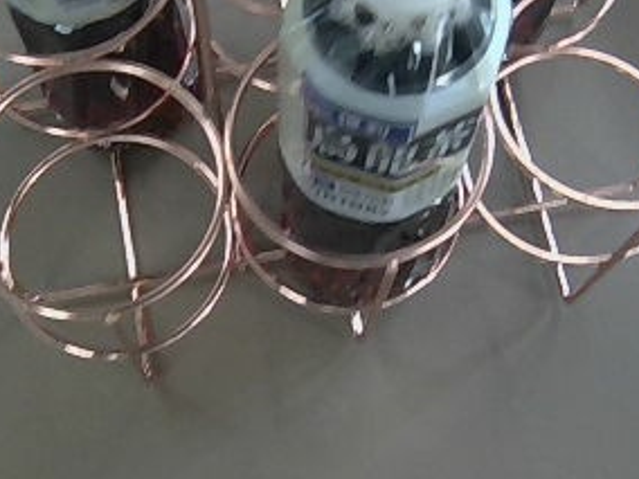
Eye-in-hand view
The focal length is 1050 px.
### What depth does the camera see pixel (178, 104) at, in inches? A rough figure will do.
18 in.

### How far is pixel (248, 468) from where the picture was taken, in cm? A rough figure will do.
42 cm.

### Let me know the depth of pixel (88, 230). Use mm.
448 mm.

